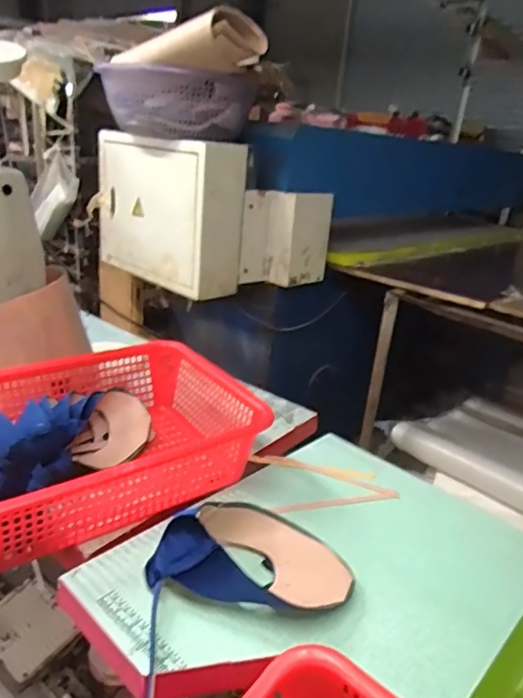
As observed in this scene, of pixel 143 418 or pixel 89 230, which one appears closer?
pixel 143 418

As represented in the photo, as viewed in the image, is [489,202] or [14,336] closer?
[14,336]

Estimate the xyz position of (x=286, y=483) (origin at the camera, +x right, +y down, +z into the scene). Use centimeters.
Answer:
(3.7, 20.0, 79.2)

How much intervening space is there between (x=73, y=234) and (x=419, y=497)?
208.2cm

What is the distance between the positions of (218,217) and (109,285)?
0.657 m

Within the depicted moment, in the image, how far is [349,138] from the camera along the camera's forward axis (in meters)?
1.574

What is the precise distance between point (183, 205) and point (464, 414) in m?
1.244

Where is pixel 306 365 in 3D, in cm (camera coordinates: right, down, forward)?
(14.2, 5.2, 168.7)

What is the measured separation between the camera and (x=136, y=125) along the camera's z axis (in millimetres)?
1259

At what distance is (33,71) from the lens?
2.118 m

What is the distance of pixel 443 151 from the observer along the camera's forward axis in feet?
6.393

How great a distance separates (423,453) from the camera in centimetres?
159.9

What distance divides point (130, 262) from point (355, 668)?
1227mm

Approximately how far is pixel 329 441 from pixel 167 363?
306mm

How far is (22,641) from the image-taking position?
1217 millimetres

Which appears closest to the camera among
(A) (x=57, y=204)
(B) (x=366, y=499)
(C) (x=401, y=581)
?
(C) (x=401, y=581)

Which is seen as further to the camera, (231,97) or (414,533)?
(231,97)

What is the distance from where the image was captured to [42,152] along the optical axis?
2.384 meters

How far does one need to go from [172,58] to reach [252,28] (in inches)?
7.38

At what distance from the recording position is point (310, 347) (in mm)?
1658

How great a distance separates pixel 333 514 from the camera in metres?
0.726

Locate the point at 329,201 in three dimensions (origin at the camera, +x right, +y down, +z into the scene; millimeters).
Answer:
(185, -401, 1450)

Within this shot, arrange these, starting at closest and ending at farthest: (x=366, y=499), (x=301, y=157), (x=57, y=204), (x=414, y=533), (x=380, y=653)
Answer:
(x=380, y=653)
(x=414, y=533)
(x=366, y=499)
(x=301, y=157)
(x=57, y=204)
